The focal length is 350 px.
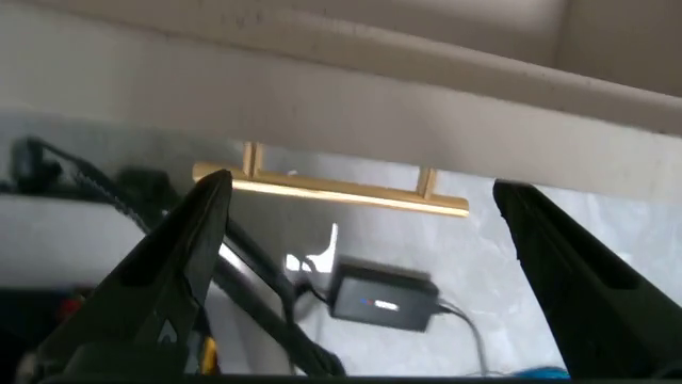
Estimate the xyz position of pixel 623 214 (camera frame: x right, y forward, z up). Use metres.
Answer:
(0.610, 0.736, -0.048)

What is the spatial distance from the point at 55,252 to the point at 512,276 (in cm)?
83.0

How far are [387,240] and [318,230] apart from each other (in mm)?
147

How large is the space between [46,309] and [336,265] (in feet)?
1.522

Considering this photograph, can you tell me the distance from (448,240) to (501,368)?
0.397 metres

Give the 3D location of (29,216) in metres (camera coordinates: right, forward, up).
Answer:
(-0.313, 0.349, -0.023)

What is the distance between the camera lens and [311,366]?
470mm

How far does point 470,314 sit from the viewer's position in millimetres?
806

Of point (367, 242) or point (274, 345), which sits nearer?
point (274, 345)

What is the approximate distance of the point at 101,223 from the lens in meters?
0.358

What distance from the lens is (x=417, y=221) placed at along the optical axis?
723 mm

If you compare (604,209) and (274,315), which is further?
(604,209)

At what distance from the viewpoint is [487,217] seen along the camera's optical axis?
0.749 m

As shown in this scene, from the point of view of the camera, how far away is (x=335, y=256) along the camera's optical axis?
0.715 meters

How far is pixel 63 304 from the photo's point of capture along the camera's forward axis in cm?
38.0

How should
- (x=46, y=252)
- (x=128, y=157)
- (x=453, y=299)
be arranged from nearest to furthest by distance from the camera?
(x=46, y=252) < (x=128, y=157) < (x=453, y=299)

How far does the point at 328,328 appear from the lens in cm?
75.0

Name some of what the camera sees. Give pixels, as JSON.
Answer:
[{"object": "handle", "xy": [331, 192]}]
